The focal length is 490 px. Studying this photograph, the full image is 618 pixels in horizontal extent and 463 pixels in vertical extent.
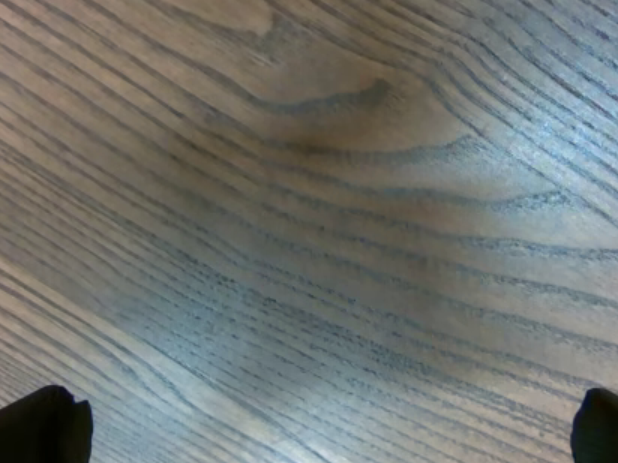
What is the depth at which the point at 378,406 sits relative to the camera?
0.552 feet

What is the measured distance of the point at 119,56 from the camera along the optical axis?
5.83 inches

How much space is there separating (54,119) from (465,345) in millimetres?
152

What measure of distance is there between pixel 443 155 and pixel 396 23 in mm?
39

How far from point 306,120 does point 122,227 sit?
72 mm

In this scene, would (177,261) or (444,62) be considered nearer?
(444,62)

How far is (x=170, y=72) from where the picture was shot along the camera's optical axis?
14.7cm

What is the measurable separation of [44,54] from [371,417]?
160 mm

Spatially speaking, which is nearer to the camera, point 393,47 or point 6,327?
point 393,47

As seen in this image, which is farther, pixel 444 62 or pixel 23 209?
pixel 23 209

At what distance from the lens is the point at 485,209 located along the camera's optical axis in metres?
0.14

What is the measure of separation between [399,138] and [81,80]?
0.10m

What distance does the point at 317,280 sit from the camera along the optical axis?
159mm

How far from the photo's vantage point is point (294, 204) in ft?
0.50

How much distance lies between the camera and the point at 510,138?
0.14 meters

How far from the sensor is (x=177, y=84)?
0.15 metres

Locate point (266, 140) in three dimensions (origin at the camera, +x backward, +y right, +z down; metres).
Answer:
(-0.149, -0.013, -0.028)

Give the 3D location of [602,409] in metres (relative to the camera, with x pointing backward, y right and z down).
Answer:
(-0.084, 0.052, 0.032)

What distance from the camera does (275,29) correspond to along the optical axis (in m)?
0.14

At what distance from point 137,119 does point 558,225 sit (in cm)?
13.2

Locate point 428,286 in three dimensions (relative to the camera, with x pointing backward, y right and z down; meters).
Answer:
(-0.154, 0.038, 0.018)
